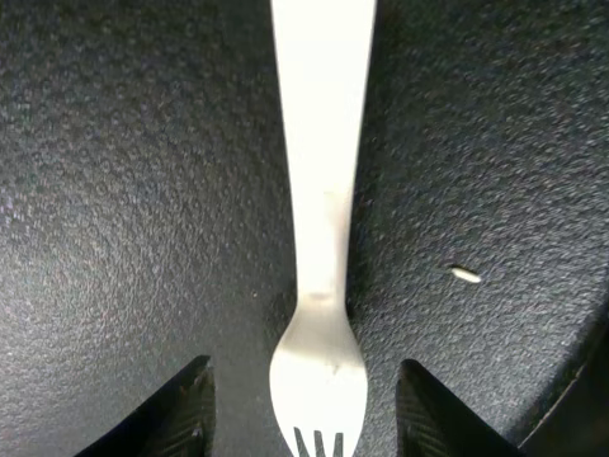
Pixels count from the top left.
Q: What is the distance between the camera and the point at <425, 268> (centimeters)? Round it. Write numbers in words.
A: eleven centimetres
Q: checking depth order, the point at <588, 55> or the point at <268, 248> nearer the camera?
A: the point at <588, 55>
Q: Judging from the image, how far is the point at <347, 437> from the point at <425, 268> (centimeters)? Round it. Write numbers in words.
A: five centimetres
